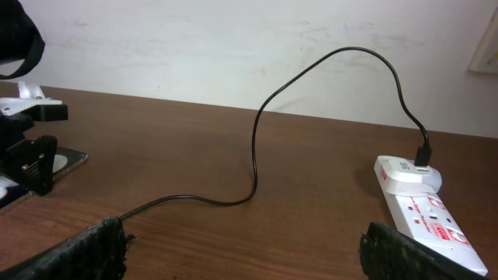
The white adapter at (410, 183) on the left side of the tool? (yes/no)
no

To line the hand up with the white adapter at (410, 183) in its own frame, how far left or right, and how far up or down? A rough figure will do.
Move 21 centimetres right and 11 centimetres down.

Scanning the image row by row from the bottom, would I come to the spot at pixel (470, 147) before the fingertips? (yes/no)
No.

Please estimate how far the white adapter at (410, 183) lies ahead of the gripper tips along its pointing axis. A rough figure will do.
Close to 20 centimetres.

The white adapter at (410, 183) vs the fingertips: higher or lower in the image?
The white adapter at (410, 183) is higher in the image.

